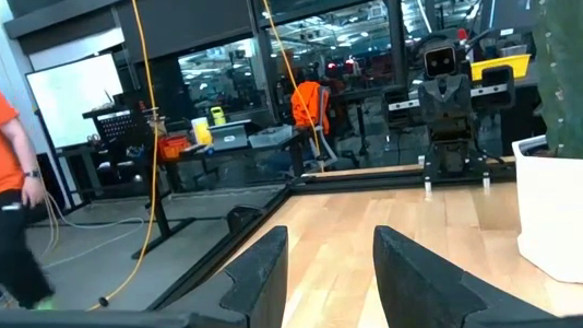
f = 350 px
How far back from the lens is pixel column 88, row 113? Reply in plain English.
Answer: In this image, the depth of pixel column 88, row 113 is roughly 8.6 feet.
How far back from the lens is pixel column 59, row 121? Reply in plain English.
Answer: In this image, the depth of pixel column 59, row 121 is roughly 10.2 feet.
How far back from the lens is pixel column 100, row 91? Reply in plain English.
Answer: In this image, the depth of pixel column 100, row 91 is roughly 9.6 feet.
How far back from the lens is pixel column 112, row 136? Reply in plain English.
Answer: In this image, the depth of pixel column 112, row 136 is roughly 8.5 feet.
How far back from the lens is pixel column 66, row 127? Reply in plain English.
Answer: In this image, the depth of pixel column 66, row 127 is roughly 10.2 feet.
